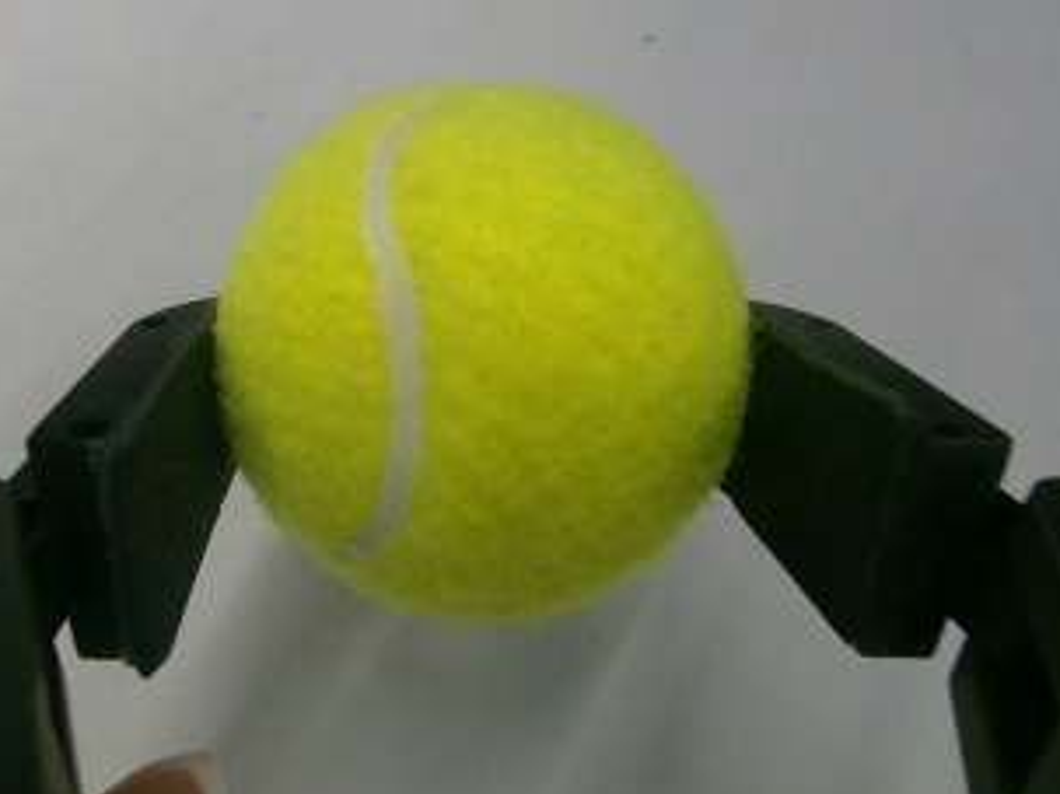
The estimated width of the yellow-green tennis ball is 0.067 m.
